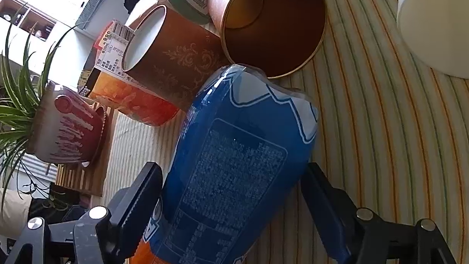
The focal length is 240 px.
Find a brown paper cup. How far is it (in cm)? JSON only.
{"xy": [170, 56], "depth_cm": 13.6}
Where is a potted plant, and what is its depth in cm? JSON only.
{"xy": [45, 120], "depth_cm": 31.3}
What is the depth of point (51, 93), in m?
0.342
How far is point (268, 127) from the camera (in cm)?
9.1
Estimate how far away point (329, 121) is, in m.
0.130
